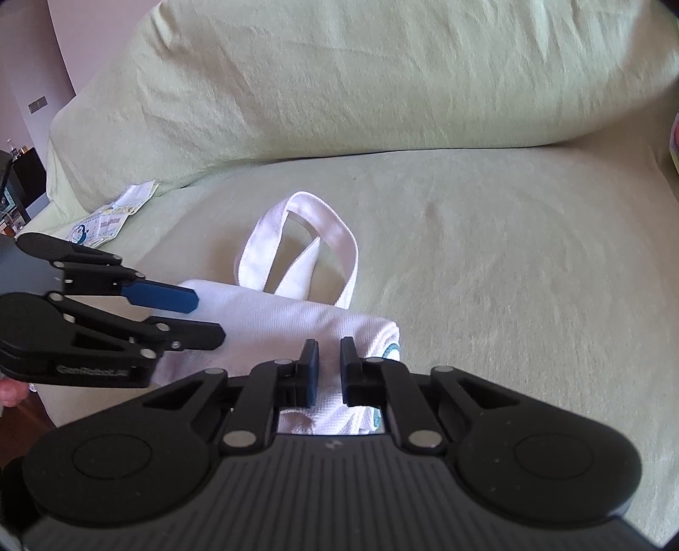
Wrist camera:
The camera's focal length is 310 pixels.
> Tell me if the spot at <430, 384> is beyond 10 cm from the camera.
Nope
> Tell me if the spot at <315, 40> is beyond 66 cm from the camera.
Nope
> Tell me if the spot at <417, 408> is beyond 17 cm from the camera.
Nope
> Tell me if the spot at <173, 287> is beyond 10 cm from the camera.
Yep
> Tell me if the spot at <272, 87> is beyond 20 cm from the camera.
Yep
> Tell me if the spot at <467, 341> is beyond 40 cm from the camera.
Nope
